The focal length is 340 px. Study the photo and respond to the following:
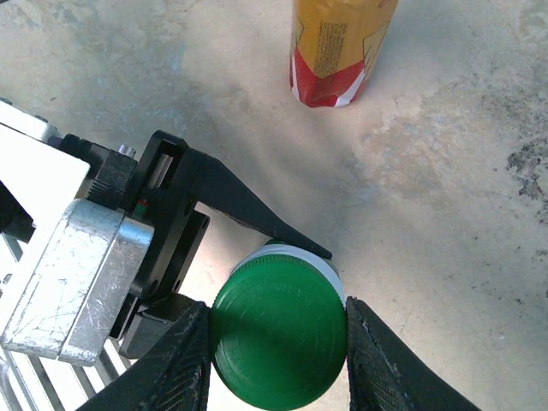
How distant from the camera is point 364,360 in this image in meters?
0.075

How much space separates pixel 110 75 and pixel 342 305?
0.335 meters

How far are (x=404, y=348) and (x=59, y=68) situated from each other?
39.7 centimetres

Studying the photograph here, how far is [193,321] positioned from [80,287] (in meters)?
0.031

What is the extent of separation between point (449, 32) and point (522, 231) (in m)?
0.197

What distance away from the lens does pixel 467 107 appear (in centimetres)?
30.9

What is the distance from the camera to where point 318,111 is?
31.4cm

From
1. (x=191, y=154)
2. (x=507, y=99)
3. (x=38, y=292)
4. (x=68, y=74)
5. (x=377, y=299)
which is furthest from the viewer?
(x=68, y=74)

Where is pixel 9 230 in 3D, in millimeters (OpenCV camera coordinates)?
(-129, 13, 162)

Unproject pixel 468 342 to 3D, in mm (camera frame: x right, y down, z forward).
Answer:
(163, 117, 278)

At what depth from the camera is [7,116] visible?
8.7 centimetres

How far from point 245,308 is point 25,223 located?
0.421 feet

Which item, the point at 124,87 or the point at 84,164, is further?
the point at 124,87

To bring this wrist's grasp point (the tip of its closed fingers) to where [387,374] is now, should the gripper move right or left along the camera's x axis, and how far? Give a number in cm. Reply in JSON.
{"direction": "right", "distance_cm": 1.9}

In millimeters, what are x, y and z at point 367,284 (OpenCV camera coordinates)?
(81, 70, 289)

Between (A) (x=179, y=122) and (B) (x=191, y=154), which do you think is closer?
(B) (x=191, y=154)

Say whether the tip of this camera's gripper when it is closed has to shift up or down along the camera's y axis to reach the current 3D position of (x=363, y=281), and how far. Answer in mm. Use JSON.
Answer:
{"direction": "down", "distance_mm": 35}

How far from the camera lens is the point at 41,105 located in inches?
12.93

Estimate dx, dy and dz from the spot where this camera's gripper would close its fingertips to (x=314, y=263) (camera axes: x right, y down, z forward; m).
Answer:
(0.013, -0.011, 0.024)

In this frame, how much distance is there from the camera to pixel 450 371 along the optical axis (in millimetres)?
276

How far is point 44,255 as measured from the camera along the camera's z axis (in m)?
0.083

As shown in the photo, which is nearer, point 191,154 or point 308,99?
point 191,154

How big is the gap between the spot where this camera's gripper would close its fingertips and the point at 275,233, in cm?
6.8

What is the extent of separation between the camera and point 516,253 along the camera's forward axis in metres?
0.287

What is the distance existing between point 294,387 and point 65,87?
0.361 m

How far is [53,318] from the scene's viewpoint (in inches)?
3.24

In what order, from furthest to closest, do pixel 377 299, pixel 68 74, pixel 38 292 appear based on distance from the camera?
pixel 68 74 > pixel 377 299 > pixel 38 292
